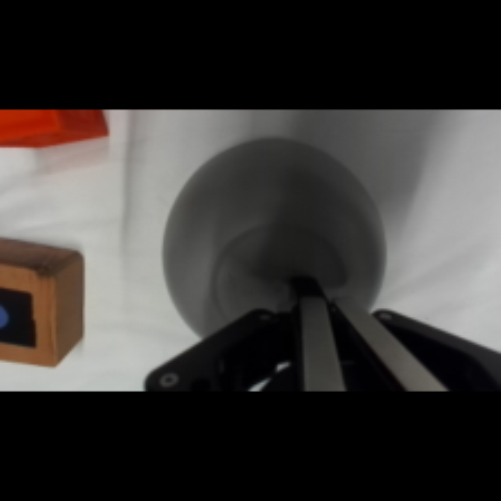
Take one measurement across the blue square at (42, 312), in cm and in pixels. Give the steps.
Real size: about 9.6 cm
Edge pixels: (42, 244), (42, 365)
Apparent size = 365 - 244 = 121 px
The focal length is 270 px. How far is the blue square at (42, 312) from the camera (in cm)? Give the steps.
Distance = focal length * real size / apparent size = 270 * 9.6 / 121 = 21.4 cm
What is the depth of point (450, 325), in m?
0.248
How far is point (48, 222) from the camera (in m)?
0.213
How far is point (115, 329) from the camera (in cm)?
24.6
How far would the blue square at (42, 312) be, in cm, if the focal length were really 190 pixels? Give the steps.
Distance = focal length * real size / apparent size = 190 * 9.6 / 121 = 15.1 cm
